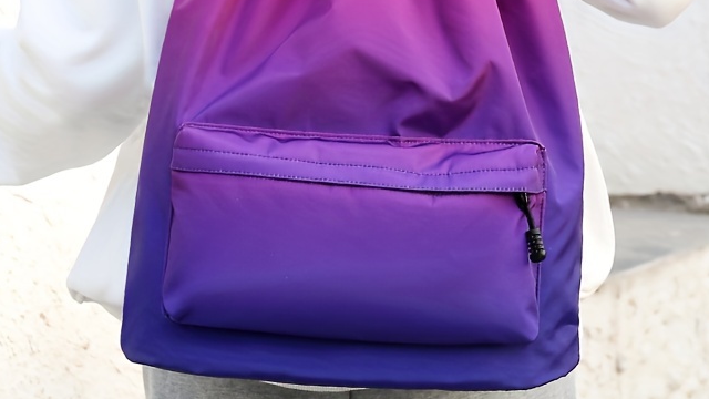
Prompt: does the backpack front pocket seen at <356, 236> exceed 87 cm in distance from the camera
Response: Yep.

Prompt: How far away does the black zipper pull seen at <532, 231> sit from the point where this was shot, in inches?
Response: The camera is 58.6 in from the black zipper pull seen at <532, 231>.

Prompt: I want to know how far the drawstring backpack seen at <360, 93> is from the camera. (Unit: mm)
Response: Roughly 1490 mm.

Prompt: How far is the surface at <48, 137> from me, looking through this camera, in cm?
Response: Its depth is about 169.0 cm.

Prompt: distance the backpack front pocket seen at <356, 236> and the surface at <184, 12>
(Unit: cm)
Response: Roughly 20.3 cm.

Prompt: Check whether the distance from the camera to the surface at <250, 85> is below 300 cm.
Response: Yep.

